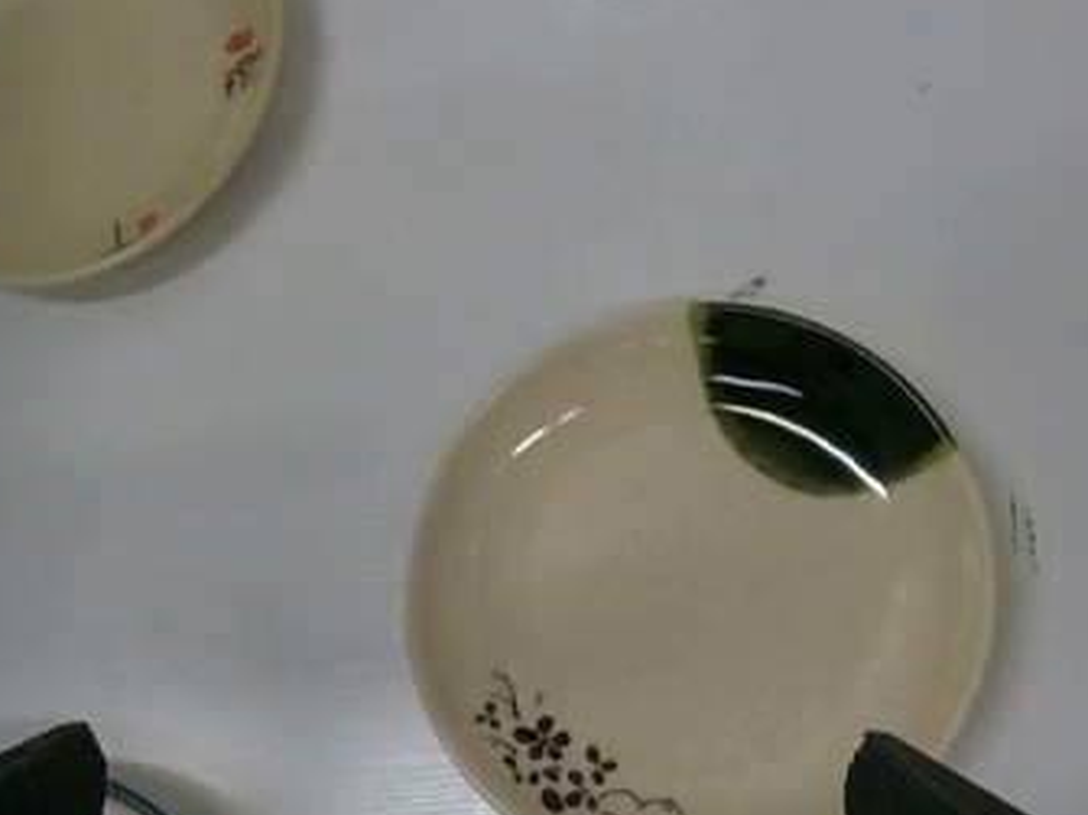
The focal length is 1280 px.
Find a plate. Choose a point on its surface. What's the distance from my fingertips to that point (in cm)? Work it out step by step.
Where the fingertips would meet: pixel (469, 761), depth ≈ 14.9 cm
Plate: pixel (703, 560), depth ≈ 33.8 cm
Forward = object depth - fingertip depth = 33.8 - 14.9 = 18.9 cm
Right of the fingertips ≈ 5.4 cm
Down from the fingertips ≈ -2.9 cm
Straight-line distance = √(forward² + right² + down²) = √(18.9² + 5.4² + (-2.9)²) = 19.9 cm
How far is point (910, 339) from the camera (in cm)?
33.9
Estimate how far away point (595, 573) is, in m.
0.345
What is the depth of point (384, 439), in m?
0.372
